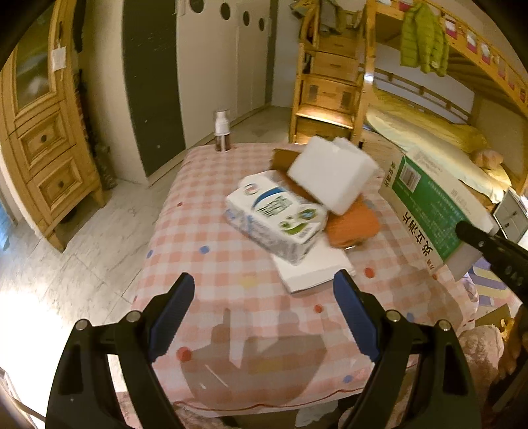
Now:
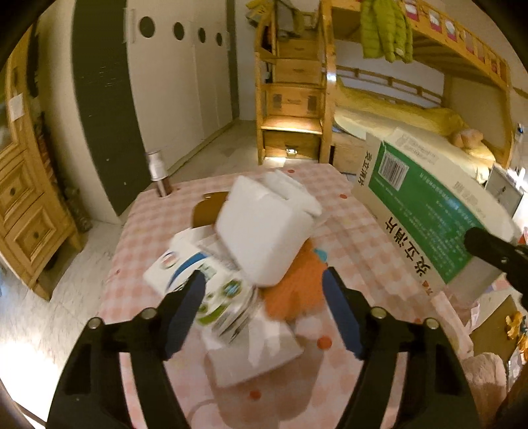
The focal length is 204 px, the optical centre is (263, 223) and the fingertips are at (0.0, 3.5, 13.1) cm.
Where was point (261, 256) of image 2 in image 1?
[337, 190]
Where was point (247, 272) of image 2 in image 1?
[324, 201]
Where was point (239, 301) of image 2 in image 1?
[317, 221]
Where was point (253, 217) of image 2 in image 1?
[330, 163]
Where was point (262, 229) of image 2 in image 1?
[338, 171]
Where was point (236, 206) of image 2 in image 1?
[313, 155]
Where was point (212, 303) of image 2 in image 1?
[293, 222]
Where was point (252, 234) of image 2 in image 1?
[329, 174]
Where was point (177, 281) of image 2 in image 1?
[260, 204]
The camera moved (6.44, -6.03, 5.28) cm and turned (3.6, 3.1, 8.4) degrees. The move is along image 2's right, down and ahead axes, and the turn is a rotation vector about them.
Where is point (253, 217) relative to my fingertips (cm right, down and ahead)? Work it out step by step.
In image 1: (330, 163)
Lens distortion: too large to triangulate
Depth by eye ≈ 17.2 cm
Right of the camera = (x - centre x) · depth / focal length = (253 - 263) · 17.2 / 204 = -0.8 cm
Down from the camera = (y - centre y) · depth / focal length = (217 - 223) · 17.2 / 204 = -0.5 cm
Offset = (right, down, depth) - fingertips = (-0.8, -0.5, 17.2) - (0.0, 3.5, 13.1) = (-0.8, -4.0, 4.1) cm
Is that point where the fingertips would close? no
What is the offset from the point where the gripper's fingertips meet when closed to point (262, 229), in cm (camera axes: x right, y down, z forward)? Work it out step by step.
In image 1: (338, 171)
Lens distortion: too large to triangulate
Depth by eye ≈ 16.1 cm
Right of the camera = (x - centre x) · depth / focal length = (262 - 263) · 16.1 / 204 = -0.1 cm
Down from the camera = (y - centre y) · depth / focal length = (229 - 223) · 16.1 / 204 = 0.5 cm
Offset = (right, down, depth) - fingertips = (-0.1, 0.5, 16.1) - (0.0, 3.5, 13.1) = (-0.1, -3.0, 3.0) cm
Is that point where the fingertips would close? no
